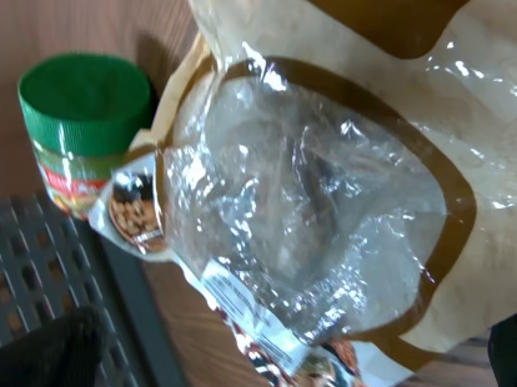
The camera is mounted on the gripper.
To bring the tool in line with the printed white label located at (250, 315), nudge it left.
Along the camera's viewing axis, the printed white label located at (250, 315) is 14.8 centimeters out.
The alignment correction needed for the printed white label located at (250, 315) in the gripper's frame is 1.8 centimeters to the left and 3.6 centimeters down.
